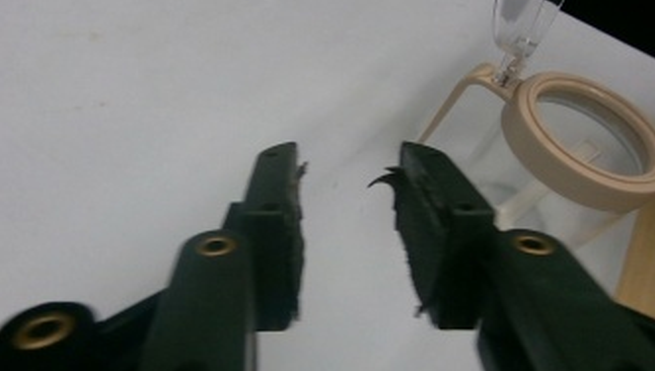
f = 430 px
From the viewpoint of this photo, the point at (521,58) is 8 in away.
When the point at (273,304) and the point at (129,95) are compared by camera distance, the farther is the point at (129,95).
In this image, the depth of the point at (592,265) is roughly 11 in.
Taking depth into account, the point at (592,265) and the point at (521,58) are 6 in apart.
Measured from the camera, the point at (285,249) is 3 in away.
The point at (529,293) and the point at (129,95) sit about 11 in from each other.
